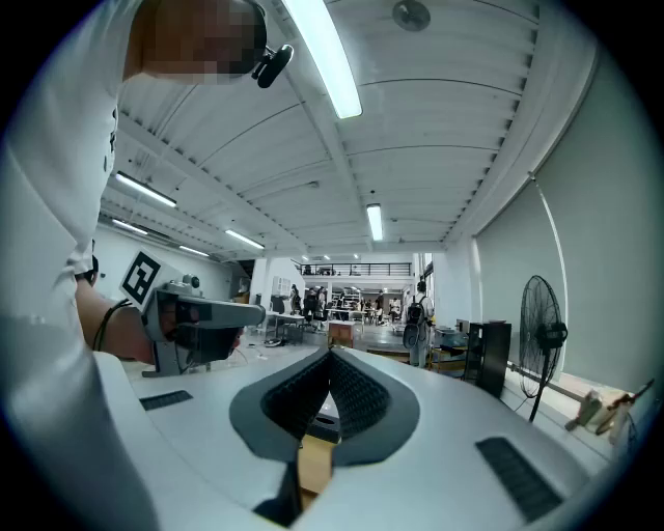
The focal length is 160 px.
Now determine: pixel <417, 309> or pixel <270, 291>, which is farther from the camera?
pixel <270, 291>
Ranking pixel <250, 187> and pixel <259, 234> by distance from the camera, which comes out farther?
pixel <259, 234>
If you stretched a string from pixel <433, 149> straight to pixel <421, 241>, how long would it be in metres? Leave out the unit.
2.85
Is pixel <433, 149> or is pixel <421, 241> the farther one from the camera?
pixel <421, 241>
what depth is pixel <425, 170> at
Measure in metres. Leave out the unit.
1.67
